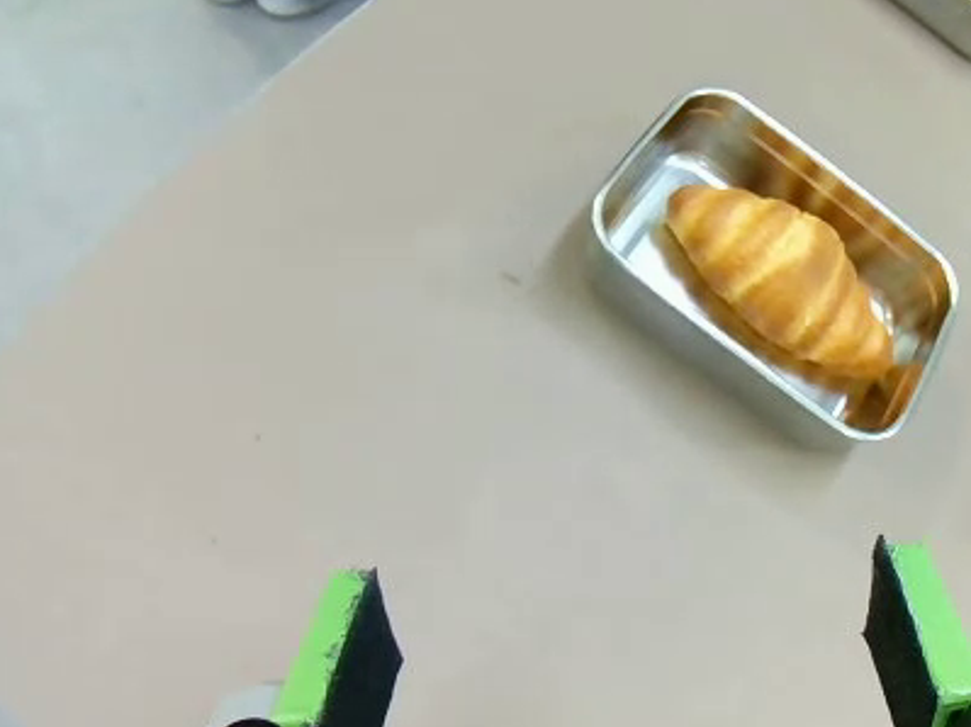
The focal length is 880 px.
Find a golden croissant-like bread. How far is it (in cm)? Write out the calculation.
Location: (775, 263)
Endpoints: (697, 184), (883, 370)
Apparent span = sqrt((883 - 697)^2 + (370 - 184)^2) = 263 px
True span: about 14.0 cm
Distance from the camera = focal length * true span / apparent span = 880 * 14.0 / 263 = 46.8 cm
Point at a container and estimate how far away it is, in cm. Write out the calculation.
Location: (711, 137)
Endpoints: (626, 159), (922, 388)
Apparent span = sqrt((922 - 626)^2 + (388 - 159)^2) = 374 px
True span: about 19.1 cm
Distance from the camera = focal length * true span / apparent span = 880 * 19.1 / 374 = 44.9 cm
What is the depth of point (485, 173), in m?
0.46
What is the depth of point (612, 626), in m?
0.39
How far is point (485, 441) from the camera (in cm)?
40.6
